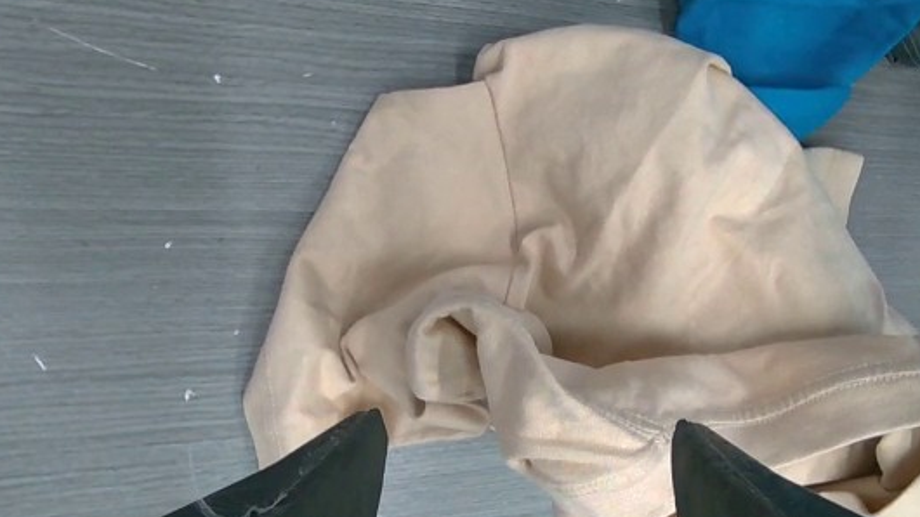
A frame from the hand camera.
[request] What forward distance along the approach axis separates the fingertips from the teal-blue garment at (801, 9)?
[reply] 255 millimetres
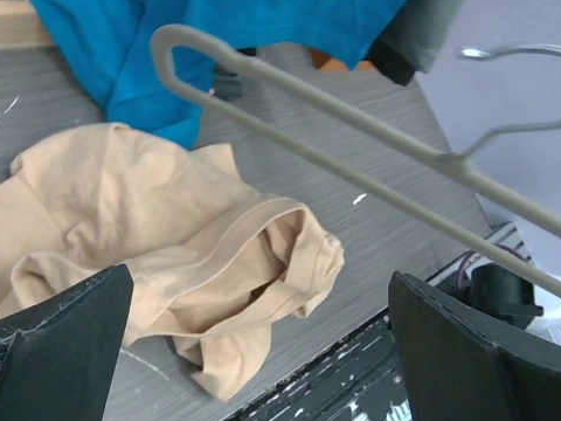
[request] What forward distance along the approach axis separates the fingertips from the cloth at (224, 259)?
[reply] 136 millimetres
